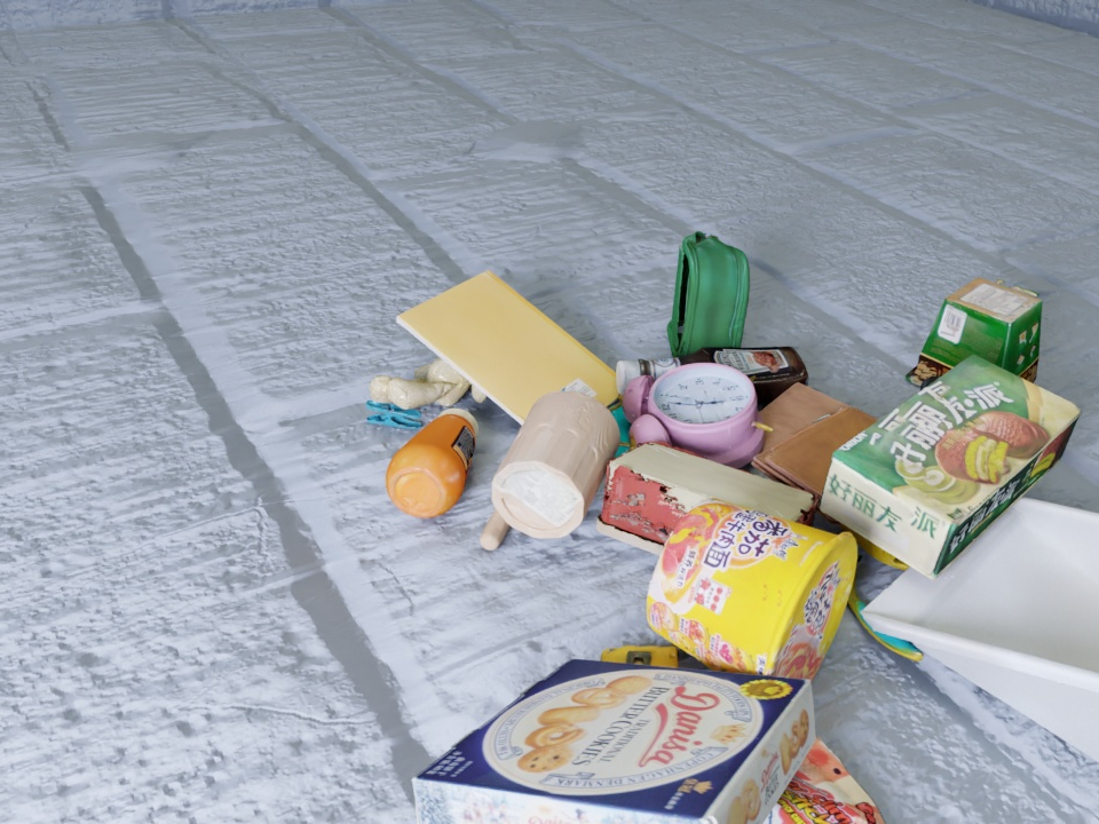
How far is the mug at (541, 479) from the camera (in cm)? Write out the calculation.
Endpoints: (572, 392), (493, 550)
Physical size ≈ 14.9 cm
Apparent size = √((572 - 493)² + (550 - 392)²) = 177 px
Focal length ≈ 1050 px
Depth = focal length × physical size / apparent size = 1050 × 14.9 / 177 = 88.4 cm
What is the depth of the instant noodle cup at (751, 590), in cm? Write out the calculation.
Endpoints: (654, 569), (842, 616)
Physical size ≈ 13.9 cm
Apparent size = √((842 - 654)² + (616 - 569)²) = 194 px
Depth = focal length × physical size / apparent size = 1050 × 13.9 / 194 = 75.2 cm
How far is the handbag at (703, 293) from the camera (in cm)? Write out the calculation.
Endpoints: (700, 231), (681, 356)
Physical size ≈ 14.0 cm
Apparent size = √((700 - 681)² + (356 - 231)²) = 126 px
Depth = focal length × physical size / apparent size = 1050 × 14.0 / 126 = 116.7 cm
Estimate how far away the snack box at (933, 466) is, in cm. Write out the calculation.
Endpoints: (862, 538), (1030, 381)
Physical size ≈ 19.5 cm
Apparent size = √((1030 - 862)² + (538 - 381)²) = 230 px
Depth = focal length × physical size / apparent size = 1050 × 19.5 / 230 = 89.0 cm
